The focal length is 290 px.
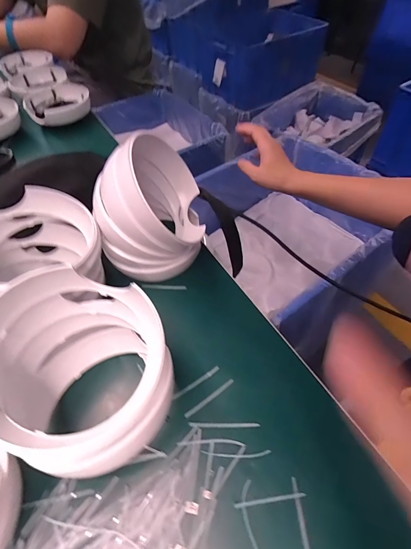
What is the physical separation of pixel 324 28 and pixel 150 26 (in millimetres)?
1258

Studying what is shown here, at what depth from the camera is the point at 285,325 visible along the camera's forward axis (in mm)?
475

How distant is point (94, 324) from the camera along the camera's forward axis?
0.851ft

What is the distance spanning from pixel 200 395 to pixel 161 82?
8.598 ft

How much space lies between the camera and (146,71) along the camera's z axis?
3.737 ft

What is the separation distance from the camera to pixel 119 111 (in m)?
1.013

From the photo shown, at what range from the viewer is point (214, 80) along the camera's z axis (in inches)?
62.34

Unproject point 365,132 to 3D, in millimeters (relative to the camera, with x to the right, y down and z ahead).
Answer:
(802, -711, 1458)

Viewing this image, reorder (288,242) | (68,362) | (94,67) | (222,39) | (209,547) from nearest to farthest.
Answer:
(209,547) < (68,362) < (288,242) < (94,67) < (222,39)

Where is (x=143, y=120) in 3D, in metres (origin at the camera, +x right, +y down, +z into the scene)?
(-0.226, -0.565, 1.068)

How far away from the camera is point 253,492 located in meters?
0.213

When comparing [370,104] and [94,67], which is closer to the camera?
[94,67]

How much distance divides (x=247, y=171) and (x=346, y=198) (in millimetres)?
146

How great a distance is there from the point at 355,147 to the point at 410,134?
2.021 feet

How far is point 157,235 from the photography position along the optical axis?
0.267 meters

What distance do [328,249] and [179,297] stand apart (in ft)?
1.940

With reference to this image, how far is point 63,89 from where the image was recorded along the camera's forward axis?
0.586 m

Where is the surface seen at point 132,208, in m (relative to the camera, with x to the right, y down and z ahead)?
(-0.063, -0.057, 0.251)

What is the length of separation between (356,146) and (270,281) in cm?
118.6

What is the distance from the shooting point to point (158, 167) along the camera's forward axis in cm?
33.0

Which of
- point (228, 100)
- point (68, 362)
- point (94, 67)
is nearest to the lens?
point (68, 362)

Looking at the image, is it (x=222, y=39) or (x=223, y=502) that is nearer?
(x=223, y=502)

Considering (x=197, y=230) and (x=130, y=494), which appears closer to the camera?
(x=130, y=494)
